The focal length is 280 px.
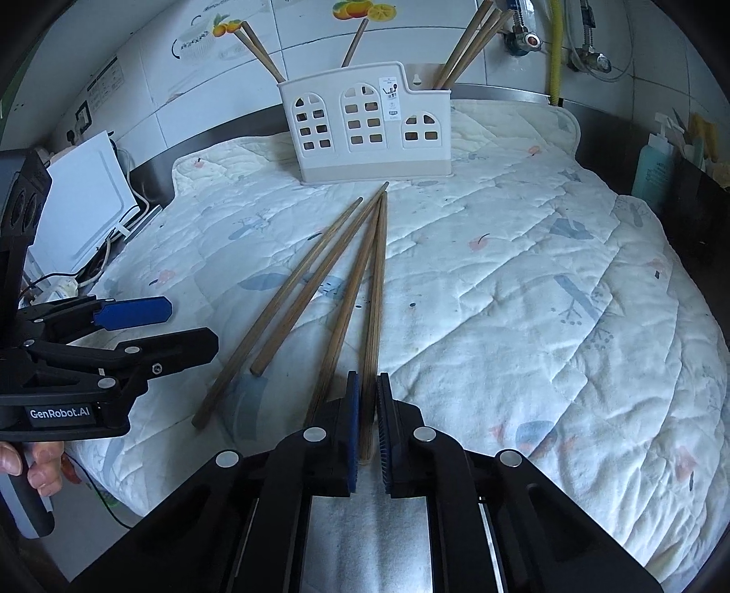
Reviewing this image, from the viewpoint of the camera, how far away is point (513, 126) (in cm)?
32.9

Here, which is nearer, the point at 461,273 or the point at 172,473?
the point at 172,473

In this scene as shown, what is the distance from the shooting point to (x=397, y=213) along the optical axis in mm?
240

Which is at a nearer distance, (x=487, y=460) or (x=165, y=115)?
(x=487, y=460)

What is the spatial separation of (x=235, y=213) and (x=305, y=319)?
0.227 meters

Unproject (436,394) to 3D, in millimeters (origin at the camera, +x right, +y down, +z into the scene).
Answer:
(33, 38, 121)

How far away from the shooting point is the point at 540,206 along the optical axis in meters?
0.224

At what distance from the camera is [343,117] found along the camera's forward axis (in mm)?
257

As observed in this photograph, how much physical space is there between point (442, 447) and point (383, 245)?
0.516 ft

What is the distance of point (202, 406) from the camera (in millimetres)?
131

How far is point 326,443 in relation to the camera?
0.073m

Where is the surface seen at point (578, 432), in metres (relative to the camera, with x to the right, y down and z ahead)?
(0.097, 0.055, 0.090)

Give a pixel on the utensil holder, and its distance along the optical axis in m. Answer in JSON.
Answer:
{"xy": [365, 123], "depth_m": 0.259}

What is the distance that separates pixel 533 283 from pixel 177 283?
291 millimetres

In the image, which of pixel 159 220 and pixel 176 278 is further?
pixel 159 220

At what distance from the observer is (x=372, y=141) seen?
0.898 ft

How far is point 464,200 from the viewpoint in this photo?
0.244 m

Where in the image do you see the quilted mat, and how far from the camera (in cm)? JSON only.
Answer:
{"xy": [525, 283], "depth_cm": 15.7}

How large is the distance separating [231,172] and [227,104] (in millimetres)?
146
